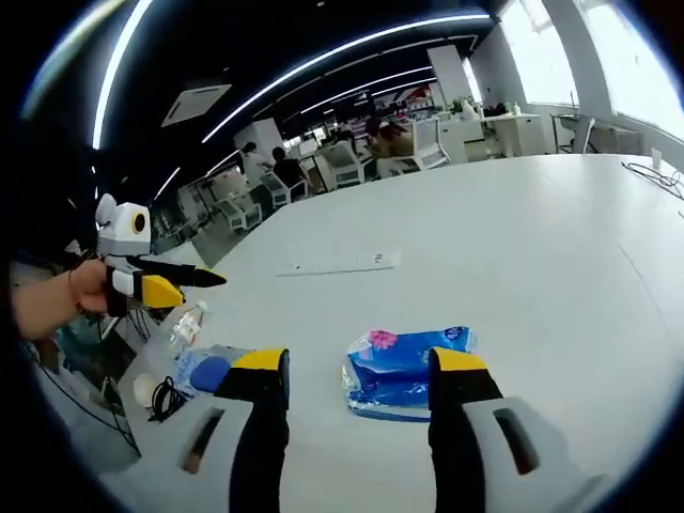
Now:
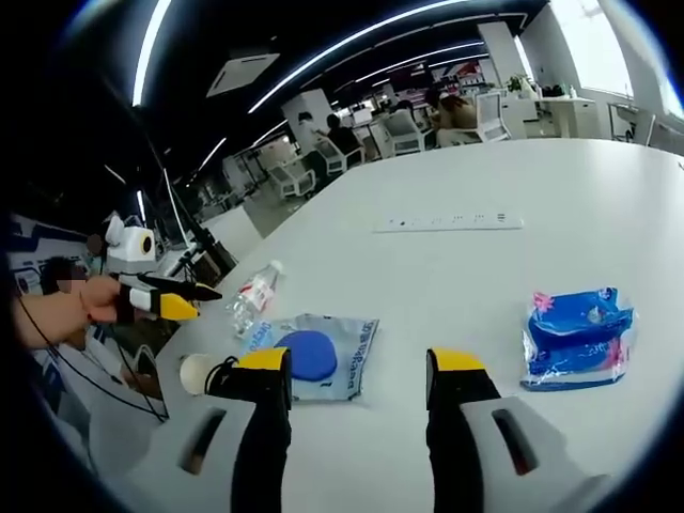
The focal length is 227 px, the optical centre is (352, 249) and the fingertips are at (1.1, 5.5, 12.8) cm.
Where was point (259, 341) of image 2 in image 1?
[187, 364]
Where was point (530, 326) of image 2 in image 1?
[352, 362]
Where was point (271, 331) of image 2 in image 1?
[195, 357]
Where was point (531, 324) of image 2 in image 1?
[352, 361]
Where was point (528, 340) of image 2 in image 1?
[346, 374]
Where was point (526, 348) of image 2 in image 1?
[343, 380]
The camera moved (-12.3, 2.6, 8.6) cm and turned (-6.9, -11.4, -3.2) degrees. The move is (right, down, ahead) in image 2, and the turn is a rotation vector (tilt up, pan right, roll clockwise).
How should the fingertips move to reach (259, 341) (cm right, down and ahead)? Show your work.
Same point in image 1: (187, 364)
Lens distortion: too large to triangulate
Depth by eye ≈ 31.1 cm
Right of the camera ≈ -14.6 cm
Down from the camera ≈ 14.3 cm
From the fingertips = (right, down, depth) − fingertips = (-14.6, 14.3, 31.1) − (1.1, 5.5, 12.8) = (-15.7, 8.8, 18.3) cm
Between the fingers? no
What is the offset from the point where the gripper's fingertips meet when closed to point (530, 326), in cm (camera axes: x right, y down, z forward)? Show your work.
Same point in image 1: (352, 362)
Lens distortion: too large to triangulate
Depth by eye ≈ 14.9 cm
Right of the camera ≈ 16.1 cm
Down from the camera ≈ 7.0 cm
From the fingertips = (right, down, depth) − fingertips = (16.1, 7.0, 14.9) − (1.1, 5.5, 12.8) = (15.0, 1.5, 2.1) cm
Between the fingers? no
